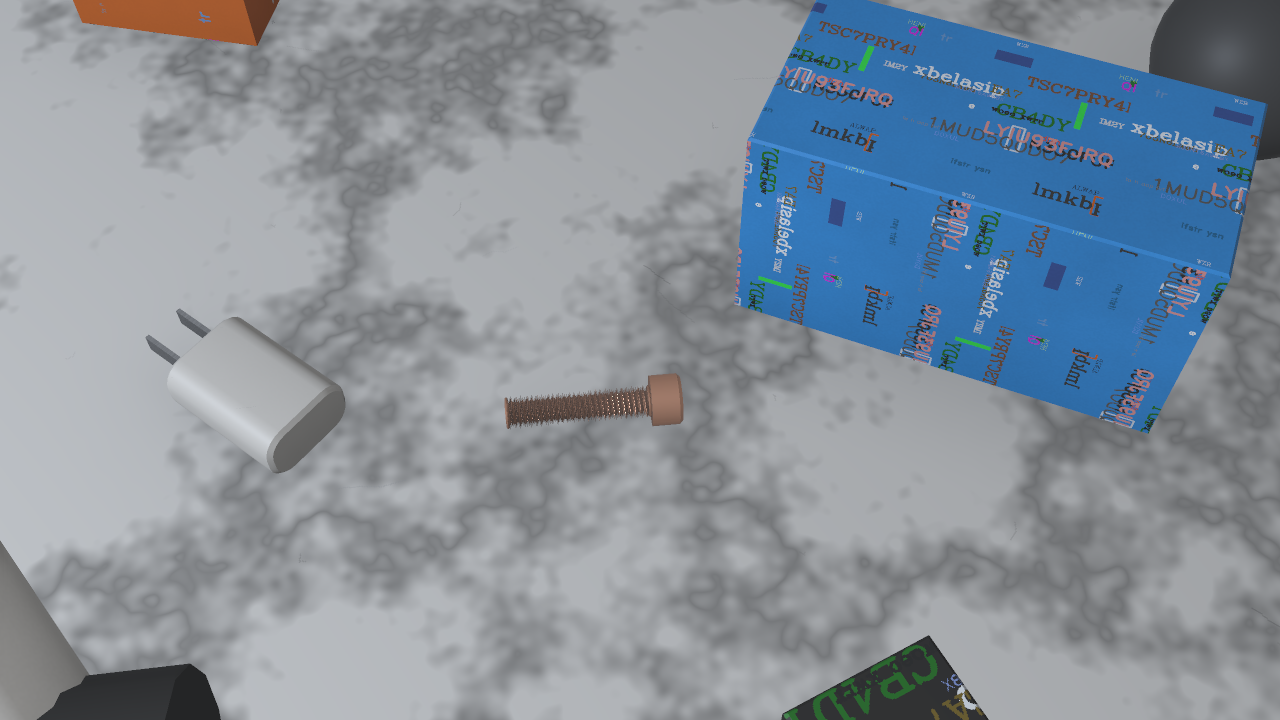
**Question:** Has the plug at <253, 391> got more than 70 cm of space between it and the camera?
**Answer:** No

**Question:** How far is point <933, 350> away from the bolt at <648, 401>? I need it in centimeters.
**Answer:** Around 9.0 cm

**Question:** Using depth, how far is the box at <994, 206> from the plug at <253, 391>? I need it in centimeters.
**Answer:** Around 21.9 cm

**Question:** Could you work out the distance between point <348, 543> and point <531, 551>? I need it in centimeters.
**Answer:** Around 5.3 cm

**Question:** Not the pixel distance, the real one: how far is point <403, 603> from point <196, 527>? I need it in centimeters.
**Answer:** Around 6.8 cm

